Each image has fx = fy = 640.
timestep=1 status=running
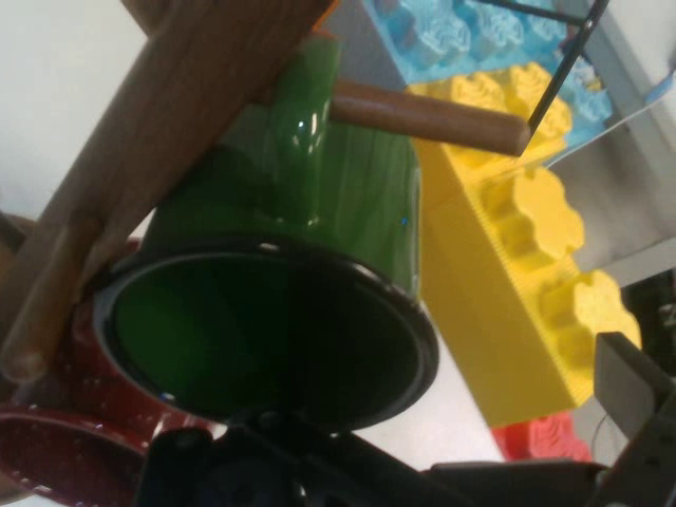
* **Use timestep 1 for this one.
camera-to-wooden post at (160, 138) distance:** 0.157 metres
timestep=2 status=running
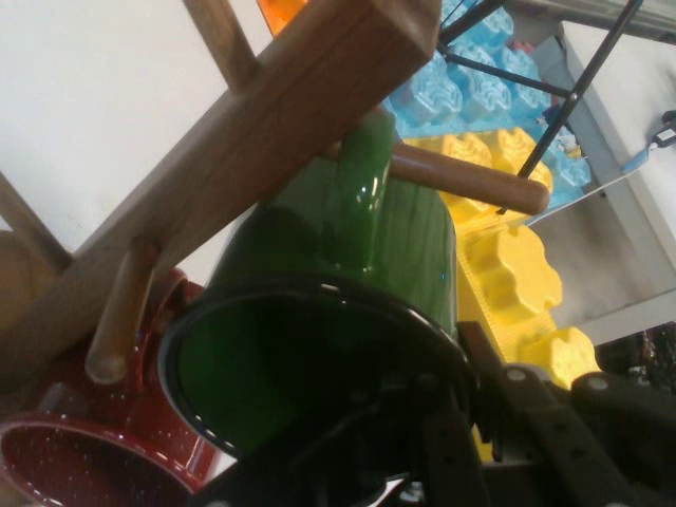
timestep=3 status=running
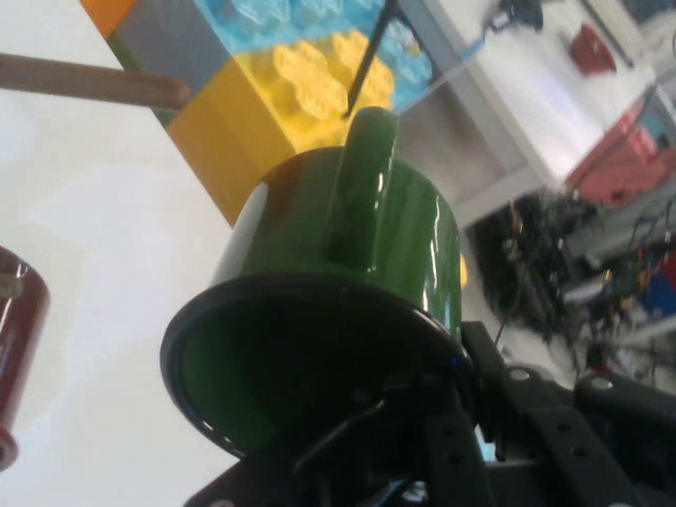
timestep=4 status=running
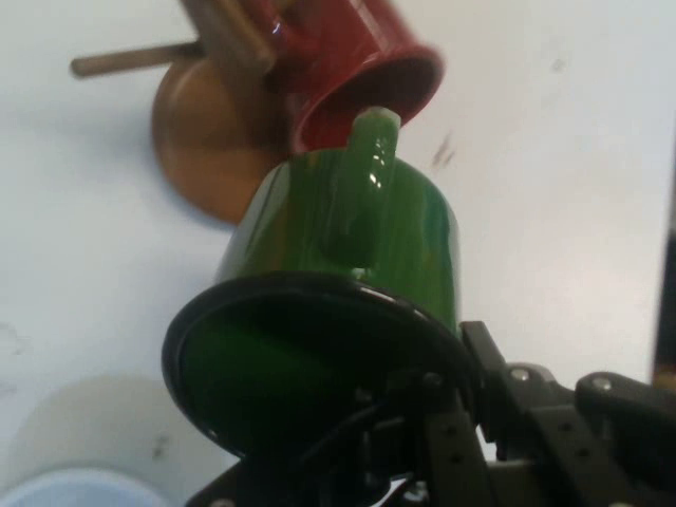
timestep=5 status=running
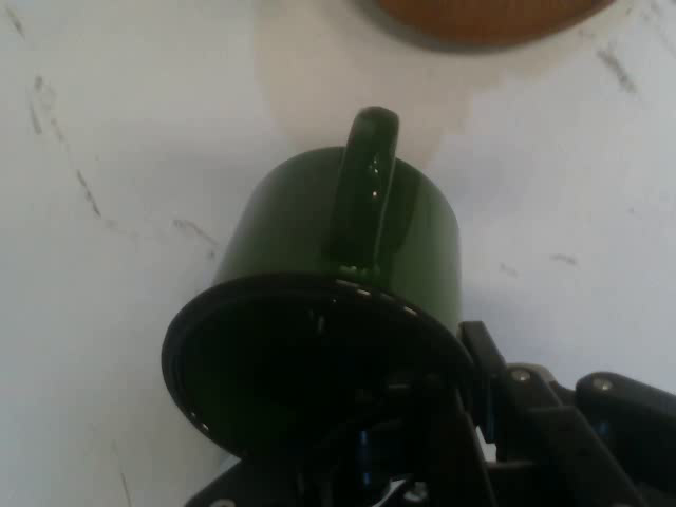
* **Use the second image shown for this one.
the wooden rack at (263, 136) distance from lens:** 0.163 metres
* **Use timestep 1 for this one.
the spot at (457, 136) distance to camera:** 0.146 metres
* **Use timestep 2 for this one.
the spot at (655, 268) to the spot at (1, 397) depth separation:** 0.944 metres
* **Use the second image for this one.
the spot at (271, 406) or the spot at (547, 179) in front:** The spot at (271, 406)
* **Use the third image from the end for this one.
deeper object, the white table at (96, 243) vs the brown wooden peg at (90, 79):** The white table
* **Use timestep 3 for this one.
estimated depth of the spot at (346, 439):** 0.124 metres
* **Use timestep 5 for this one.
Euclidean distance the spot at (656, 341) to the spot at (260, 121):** 0.207 metres
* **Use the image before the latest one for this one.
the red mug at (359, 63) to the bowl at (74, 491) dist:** 0.327 metres
